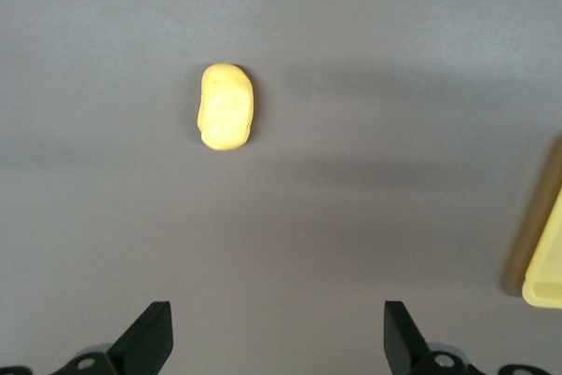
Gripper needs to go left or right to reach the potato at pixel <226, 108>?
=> left
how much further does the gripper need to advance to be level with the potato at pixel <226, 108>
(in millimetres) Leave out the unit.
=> 210
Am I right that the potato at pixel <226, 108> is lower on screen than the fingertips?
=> no
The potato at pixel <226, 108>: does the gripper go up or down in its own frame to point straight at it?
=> up
